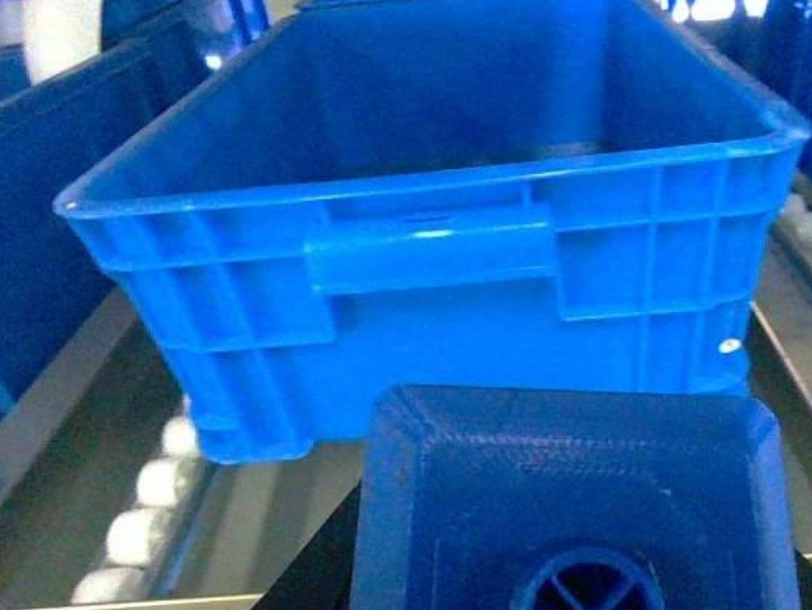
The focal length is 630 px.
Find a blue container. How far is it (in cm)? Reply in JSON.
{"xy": [505, 187], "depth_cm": 25.1}
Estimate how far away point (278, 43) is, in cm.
54.0
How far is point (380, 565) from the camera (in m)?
0.062
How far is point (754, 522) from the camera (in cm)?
6.1
